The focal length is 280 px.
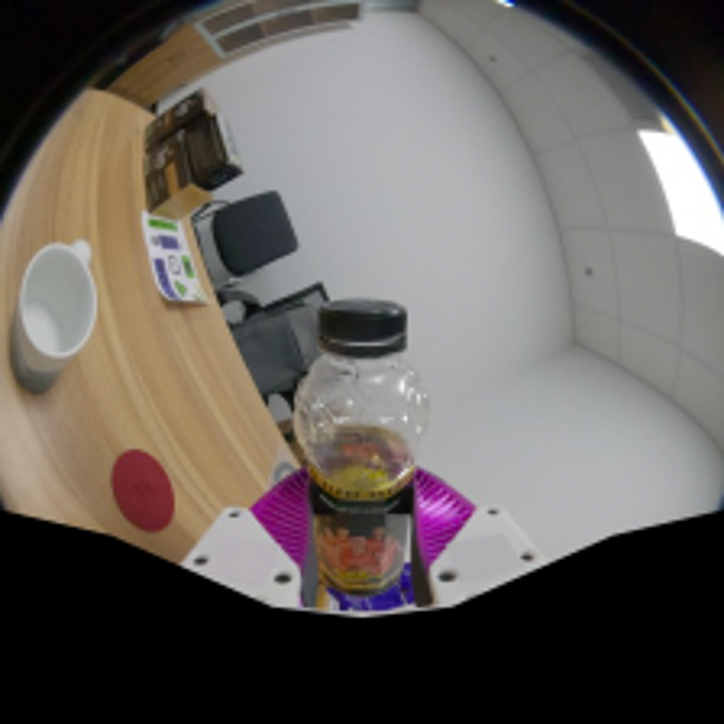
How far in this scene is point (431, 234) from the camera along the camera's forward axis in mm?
1522

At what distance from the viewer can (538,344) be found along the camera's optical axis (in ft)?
5.902

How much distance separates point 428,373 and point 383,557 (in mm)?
1723

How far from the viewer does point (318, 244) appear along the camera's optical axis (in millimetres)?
1503

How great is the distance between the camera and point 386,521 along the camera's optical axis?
0.113 meters

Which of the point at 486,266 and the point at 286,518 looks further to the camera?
the point at 486,266

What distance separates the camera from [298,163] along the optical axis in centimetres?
132.7

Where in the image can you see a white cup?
(59, 302)

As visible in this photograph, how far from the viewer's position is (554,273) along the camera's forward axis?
1.636 meters

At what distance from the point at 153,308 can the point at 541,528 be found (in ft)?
4.363

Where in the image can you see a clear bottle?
(360, 437)

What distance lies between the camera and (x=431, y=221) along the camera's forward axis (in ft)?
4.911

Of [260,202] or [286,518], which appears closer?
[286,518]

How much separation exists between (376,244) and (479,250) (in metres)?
0.654

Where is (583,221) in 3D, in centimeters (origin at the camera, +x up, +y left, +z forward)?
(91.3, -144.2, 122.5)

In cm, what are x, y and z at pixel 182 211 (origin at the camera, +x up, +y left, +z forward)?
(27.4, 33.4, 38.3)

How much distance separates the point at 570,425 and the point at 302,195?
6.458 ft

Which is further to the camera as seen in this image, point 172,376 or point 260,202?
point 260,202

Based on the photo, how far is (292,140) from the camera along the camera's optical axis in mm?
1269
